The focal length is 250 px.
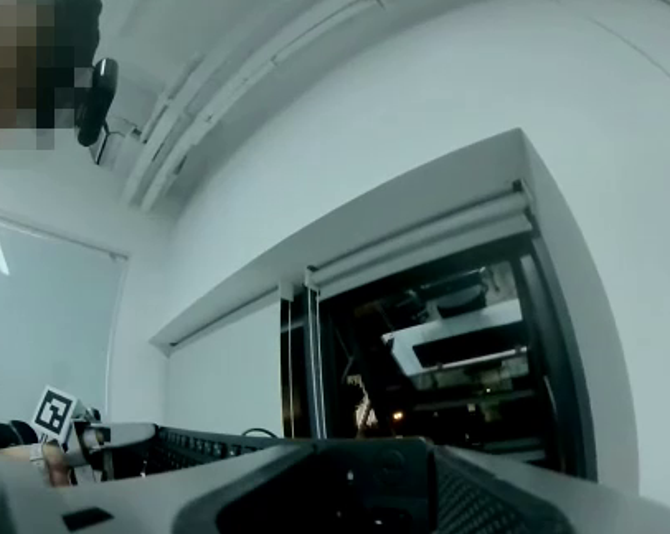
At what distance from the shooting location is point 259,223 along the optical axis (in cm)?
91.8

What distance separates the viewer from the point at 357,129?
0.77m

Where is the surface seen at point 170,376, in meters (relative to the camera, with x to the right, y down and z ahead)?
(-1.116, 0.662, 1.442)

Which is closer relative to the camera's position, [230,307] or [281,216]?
[281,216]

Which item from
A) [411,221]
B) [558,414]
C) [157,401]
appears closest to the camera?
[558,414]

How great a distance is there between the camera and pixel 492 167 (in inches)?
20.56

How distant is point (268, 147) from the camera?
47.39 inches

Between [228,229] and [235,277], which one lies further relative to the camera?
[228,229]

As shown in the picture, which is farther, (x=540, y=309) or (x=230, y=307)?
(x=230, y=307)

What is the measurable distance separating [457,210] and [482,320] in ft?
1.17

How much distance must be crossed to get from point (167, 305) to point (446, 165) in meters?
1.58

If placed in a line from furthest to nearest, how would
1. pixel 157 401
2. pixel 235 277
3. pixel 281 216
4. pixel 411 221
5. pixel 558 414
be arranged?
pixel 157 401
pixel 235 277
pixel 281 216
pixel 411 221
pixel 558 414

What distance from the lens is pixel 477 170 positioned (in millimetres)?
537

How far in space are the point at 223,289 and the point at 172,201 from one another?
5.140 feet

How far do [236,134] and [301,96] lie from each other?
0.75m

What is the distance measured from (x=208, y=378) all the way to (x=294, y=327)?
597 millimetres

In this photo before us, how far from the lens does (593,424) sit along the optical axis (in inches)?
11.21

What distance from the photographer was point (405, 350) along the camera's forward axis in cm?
81.4

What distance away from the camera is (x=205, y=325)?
1.29m

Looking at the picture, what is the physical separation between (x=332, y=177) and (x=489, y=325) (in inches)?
25.99

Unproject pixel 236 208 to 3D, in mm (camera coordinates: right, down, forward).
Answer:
(-439, -269, 1133)

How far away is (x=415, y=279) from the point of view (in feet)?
2.42

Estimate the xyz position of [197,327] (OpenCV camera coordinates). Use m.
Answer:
(-0.781, 0.306, 1.321)
